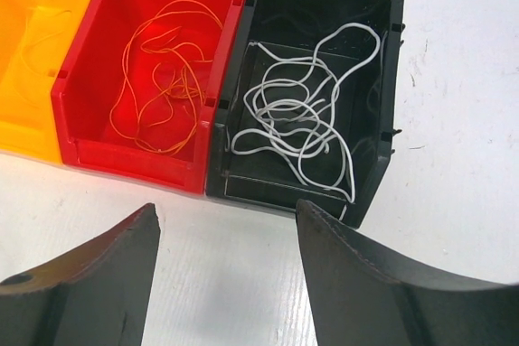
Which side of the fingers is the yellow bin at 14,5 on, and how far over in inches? I'd say 8.3 in to the left.
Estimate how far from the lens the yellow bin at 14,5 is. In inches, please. It's roughly 13.5 in from the lens.
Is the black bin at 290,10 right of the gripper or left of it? Right, judging by the image.
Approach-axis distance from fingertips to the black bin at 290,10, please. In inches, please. Approx. 8.4 in.
